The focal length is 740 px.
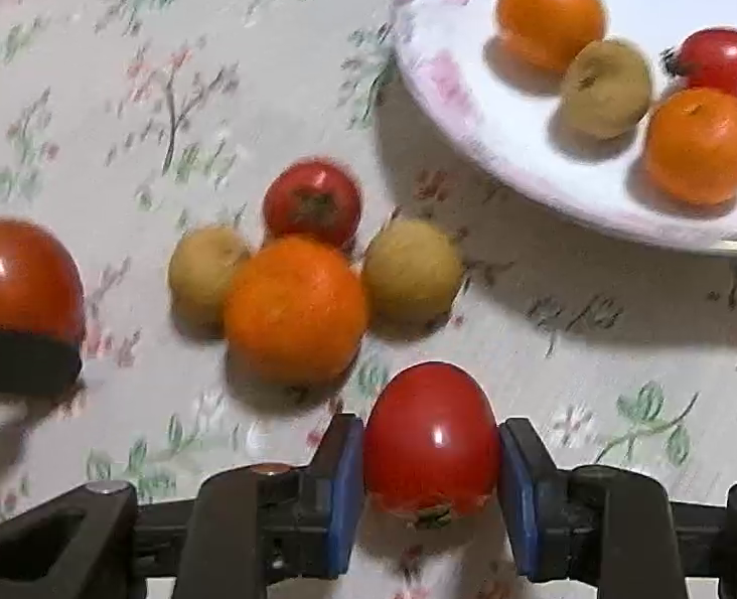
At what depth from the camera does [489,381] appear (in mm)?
185

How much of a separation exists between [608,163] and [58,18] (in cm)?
24.4

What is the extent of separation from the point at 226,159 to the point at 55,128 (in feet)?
0.259

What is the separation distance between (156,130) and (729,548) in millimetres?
225

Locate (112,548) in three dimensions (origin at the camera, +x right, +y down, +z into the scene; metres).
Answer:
(-0.030, 0.029, 0.080)

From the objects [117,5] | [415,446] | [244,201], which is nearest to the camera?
[415,446]

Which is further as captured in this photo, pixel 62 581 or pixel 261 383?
pixel 261 383

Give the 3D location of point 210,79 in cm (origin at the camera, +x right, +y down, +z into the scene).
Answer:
(-5.7, -7.8, 25.8)

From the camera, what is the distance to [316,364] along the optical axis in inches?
7.00

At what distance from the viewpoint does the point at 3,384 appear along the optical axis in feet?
0.581

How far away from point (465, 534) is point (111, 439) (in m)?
0.099

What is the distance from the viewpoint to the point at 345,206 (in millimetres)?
195

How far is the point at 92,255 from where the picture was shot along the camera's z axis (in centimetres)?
23.0

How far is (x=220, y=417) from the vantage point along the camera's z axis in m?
0.195

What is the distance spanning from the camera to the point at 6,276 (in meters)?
0.188

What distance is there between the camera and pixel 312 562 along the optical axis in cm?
9.9

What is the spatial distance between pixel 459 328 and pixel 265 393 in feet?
0.176

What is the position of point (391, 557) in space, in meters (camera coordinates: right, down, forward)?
(0.005, 0.060, 0.168)

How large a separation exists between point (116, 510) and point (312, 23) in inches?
8.66

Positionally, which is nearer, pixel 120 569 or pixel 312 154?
pixel 120 569

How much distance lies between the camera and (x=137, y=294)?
0.719 ft

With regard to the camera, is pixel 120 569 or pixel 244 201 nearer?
pixel 120 569

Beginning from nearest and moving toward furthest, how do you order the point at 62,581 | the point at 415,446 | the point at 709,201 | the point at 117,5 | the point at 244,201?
the point at 62,581
the point at 415,446
the point at 709,201
the point at 244,201
the point at 117,5
